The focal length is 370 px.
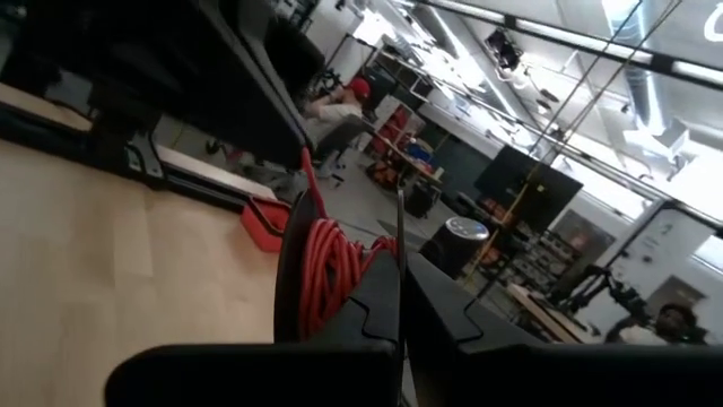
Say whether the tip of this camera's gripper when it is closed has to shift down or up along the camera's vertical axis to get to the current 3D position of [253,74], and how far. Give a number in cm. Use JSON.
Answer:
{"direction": "up", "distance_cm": 5.9}

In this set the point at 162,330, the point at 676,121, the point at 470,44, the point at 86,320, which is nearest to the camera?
the point at 86,320

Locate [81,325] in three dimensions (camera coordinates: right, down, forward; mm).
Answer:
(-262, 111, 336)

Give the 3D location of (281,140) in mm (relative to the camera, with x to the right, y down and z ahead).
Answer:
(-26, -20, 116)

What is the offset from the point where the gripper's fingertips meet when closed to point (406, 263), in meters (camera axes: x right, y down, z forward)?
(0.000, -0.003, -0.014)

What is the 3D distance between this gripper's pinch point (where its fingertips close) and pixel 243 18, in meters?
0.102

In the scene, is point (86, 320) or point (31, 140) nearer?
point (86, 320)

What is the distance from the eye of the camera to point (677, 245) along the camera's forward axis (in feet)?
13.751

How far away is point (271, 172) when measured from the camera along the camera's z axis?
133.85 inches

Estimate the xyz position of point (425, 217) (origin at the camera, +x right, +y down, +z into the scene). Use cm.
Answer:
(94.3, 18.8, 573.3)

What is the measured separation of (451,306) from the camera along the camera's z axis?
0.071m

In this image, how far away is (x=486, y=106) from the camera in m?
5.516

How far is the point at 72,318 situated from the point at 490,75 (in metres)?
5.794

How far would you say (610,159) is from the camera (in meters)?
4.879

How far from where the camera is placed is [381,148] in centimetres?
578.4

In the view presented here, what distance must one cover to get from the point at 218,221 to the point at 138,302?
0.264 m

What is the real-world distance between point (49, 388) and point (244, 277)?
0.284m

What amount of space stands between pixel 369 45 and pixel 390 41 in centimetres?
34.7

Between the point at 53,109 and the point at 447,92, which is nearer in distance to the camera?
the point at 53,109

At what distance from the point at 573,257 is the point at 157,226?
5620 mm

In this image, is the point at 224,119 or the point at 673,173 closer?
the point at 224,119

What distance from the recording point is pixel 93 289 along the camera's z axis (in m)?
0.374

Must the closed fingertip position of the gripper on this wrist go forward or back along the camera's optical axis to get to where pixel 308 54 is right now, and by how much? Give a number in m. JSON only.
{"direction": "forward", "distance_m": 0.094}

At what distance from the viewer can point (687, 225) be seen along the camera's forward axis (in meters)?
4.141

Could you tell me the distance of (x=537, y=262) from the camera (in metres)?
5.272

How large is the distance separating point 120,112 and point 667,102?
4824 mm

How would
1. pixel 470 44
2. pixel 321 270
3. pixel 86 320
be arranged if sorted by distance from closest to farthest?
pixel 321 270 → pixel 86 320 → pixel 470 44
